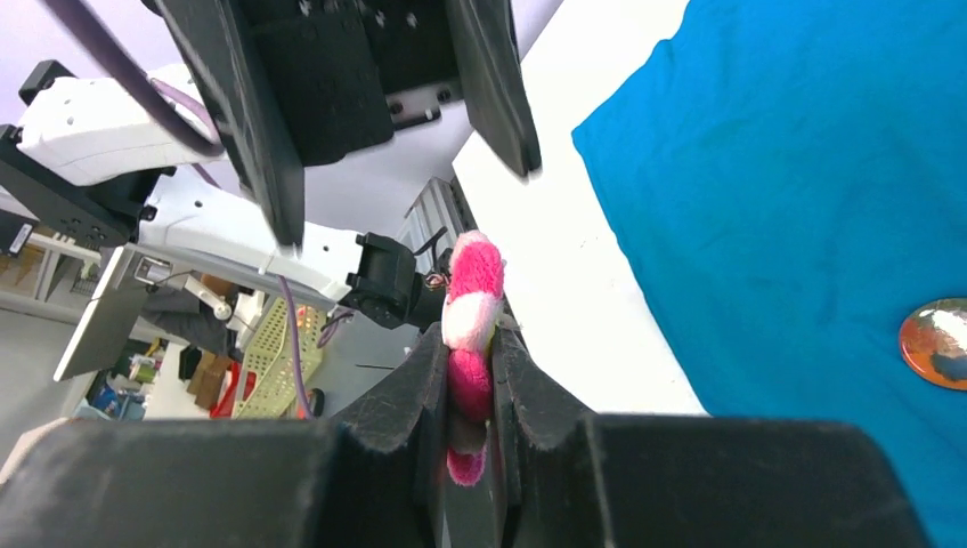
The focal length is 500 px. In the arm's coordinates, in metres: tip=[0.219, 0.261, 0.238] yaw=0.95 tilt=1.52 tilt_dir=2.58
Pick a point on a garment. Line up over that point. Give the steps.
Garment: pixel (773, 147)
Where the gripper would land: (805, 459)
Gap right in the picture ~ 0.055 m (as if seen from straight overhead; perspective puts the point's pixel left of the landing spot)
Gap up in the picture ~ 0.200 m
Picture right, in the arm's axes = (cos(yaw), sin(yaw)) = (cos(0.95), sin(0.95)) = (0.582, 0.813)
Picture up, in the arm's axes = (-sin(yaw), cos(yaw)) = (-0.813, 0.582)
Move = gap right * picture right + gap up * picture up = 0.055 * (0.582, 0.813) + 0.200 * (-0.813, 0.582) = (-0.131, 0.161) m
Target = tip + move = (0.219, 0.261) + (-0.131, 0.161) = (0.088, 0.422) m
Length of the move = sqrt((-0.131)**2 + 0.161**2) = 0.208 m
Lined up already (within 0.02 m)? 0.208 >= 0.02, so no
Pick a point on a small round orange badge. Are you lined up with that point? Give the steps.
Small round orange badge: pixel (935, 325)
Where the gripper would land: (805, 459)
Gap right in the picture ~ 0.080 m
Gap up in the picture ~ 0.045 m
Picture right, in the arm's axes = (cos(yaw), sin(yaw)) = (cos(0.95), sin(0.95)) = (0.582, 0.813)
Picture up, in the arm's axes = (-sin(yaw), cos(yaw)) = (-0.813, 0.582)
Move = gap right * picture right + gap up * picture up = 0.080 * (0.582, 0.813) + 0.045 * (-0.813, 0.582) = (0.010, 0.091) m
Target = tip + move = (0.219, 0.261) + (0.010, 0.091) = (0.229, 0.352) m
Length of the move = sqrt(0.010**2 + 0.091**2) = 0.092 m
Lined up (within 0.02 m)? 0.092 >= 0.02, so no
